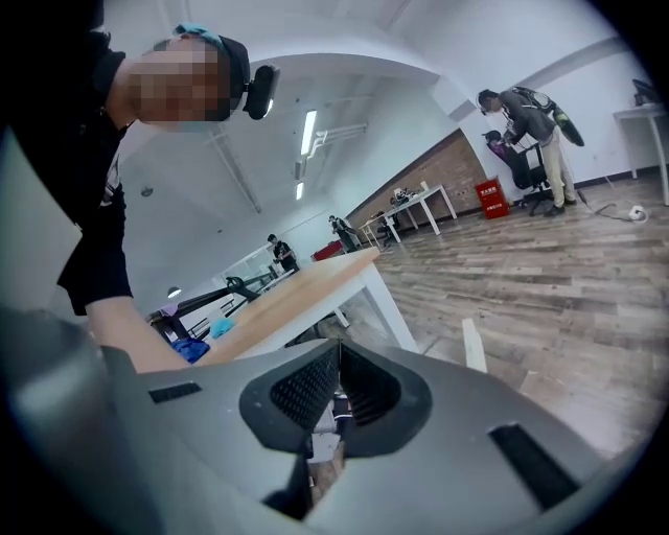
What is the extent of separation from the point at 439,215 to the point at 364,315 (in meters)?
2.89

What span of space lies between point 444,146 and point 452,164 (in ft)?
1.13

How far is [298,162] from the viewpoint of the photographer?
3.38 m

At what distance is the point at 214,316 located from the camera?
0.60 meters

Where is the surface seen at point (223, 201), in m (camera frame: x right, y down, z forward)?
(-3.387, -1.770, 3.878)

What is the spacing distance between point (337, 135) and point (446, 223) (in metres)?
2.99

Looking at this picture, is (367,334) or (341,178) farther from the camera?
(341,178)

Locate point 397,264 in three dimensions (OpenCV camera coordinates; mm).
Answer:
(936, 56, 2409)

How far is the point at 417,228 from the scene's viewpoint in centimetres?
375.4

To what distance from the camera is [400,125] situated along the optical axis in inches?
95.99

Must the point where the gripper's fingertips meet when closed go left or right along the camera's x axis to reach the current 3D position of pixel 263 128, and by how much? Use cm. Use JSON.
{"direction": "left", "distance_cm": 147.0}

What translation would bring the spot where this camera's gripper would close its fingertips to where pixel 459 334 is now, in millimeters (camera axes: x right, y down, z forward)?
(726, 386, 649)

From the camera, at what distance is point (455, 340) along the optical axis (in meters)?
0.74

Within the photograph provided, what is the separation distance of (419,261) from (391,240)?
227.3 cm

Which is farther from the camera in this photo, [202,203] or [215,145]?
[202,203]

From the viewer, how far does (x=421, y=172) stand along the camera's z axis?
9.328 ft

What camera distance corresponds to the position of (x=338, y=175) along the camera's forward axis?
5194mm

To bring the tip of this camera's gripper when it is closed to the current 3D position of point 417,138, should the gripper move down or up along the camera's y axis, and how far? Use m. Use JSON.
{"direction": "up", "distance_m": 2.389}

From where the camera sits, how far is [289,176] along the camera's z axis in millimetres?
4703

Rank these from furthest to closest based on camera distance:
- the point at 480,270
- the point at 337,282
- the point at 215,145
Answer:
the point at 215,145 → the point at 480,270 → the point at 337,282

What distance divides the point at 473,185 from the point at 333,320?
3.15m

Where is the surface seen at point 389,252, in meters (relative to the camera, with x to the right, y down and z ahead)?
(1.106, -0.196, 3.341)

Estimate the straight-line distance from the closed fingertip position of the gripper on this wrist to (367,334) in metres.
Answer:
1.33

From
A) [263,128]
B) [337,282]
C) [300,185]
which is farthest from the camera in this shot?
[300,185]

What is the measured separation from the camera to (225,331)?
504 millimetres

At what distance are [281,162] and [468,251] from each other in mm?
4676

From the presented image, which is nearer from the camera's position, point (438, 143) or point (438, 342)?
point (438, 342)
